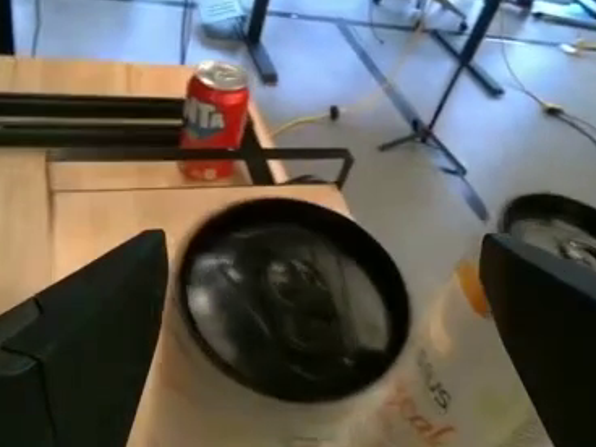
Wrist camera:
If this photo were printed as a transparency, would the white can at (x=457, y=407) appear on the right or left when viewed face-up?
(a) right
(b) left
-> a
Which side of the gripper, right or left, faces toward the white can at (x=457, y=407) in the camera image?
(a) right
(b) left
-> a
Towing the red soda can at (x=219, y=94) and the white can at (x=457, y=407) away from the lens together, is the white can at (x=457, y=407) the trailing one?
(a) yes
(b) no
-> a
